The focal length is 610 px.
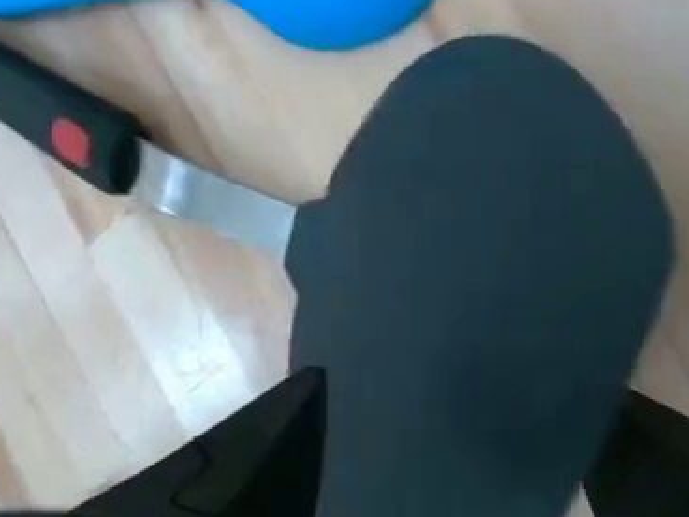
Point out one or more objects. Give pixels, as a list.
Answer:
- dark round-bladed utensil (476, 306)

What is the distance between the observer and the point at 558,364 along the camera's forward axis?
0.086m

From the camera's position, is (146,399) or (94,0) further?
(146,399)

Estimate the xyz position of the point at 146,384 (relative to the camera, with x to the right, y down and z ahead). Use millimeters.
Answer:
(-75, 49, 236)

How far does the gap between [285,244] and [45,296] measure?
0.139 meters

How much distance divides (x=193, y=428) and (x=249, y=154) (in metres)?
0.105

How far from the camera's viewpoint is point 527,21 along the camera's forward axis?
5.21 inches

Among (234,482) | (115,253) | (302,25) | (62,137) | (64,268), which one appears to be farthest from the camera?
(64,268)

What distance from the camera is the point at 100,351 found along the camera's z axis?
0.250 m

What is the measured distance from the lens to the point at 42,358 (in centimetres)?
27.6

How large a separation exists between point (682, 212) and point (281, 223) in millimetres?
104

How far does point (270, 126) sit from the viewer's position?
0.586ft

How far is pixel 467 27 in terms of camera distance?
0.460 feet

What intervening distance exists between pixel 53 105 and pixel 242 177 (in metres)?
0.065

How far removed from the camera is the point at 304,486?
88 mm

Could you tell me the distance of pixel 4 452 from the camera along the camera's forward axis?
1.038ft

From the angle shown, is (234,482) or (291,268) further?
(291,268)

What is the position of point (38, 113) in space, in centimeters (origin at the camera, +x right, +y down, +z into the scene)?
(-9.7, -4.6, 20.4)
